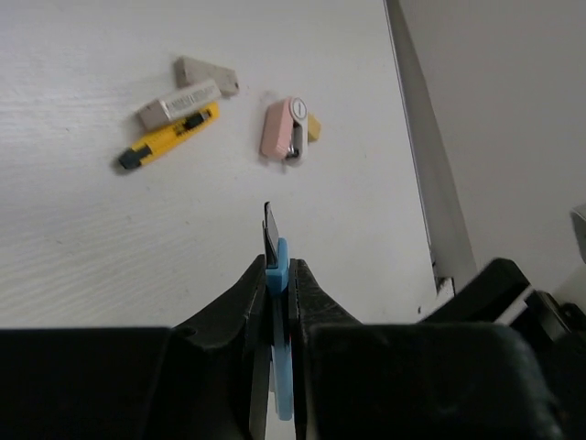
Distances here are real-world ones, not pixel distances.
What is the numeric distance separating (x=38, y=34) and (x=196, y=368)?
246 mm

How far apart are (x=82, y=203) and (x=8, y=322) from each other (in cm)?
7.4

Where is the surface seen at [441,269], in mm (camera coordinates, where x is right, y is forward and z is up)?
(313, 765, -94)

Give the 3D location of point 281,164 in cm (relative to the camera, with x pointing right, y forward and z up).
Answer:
(-1.4, 36.3, 6.1)

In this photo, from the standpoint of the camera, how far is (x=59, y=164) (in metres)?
0.209

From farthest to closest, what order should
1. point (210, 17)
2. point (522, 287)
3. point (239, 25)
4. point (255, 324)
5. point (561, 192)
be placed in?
1. point (561, 192)
2. point (239, 25)
3. point (210, 17)
4. point (522, 287)
5. point (255, 324)

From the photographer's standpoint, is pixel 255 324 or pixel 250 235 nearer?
pixel 255 324

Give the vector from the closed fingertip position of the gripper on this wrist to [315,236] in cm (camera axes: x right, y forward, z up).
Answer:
(2.8, 25.0, 0.4)

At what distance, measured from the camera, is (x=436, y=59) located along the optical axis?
64.2 cm

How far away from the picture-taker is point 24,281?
0.632 ft

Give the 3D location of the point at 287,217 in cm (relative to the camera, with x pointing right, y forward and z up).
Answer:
(-0.8, 36.5, 0.8)

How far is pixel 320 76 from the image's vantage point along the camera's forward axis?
42.7 cm

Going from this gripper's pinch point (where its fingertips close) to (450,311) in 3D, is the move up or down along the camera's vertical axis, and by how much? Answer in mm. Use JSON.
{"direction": "down", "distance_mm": 32}

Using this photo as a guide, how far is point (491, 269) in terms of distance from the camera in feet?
0.629

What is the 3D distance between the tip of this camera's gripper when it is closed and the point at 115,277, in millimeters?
138

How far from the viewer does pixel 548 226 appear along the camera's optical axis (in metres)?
0.642

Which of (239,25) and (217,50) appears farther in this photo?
(239,25)

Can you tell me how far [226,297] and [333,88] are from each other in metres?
0.406

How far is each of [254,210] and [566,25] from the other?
0.580 meters

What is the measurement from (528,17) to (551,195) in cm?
29.5

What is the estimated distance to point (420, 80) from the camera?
0.667 meters

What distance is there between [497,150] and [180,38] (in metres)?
0.583

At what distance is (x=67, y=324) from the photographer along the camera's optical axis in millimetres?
207

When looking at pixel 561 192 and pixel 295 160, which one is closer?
pixel 295 160

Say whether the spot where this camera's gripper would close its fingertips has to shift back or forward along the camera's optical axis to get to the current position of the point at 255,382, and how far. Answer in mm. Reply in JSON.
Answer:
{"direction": "back", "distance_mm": 71}

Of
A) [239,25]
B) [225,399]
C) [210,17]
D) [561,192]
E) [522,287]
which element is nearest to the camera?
[225,399]

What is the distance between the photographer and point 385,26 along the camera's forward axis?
594 mm
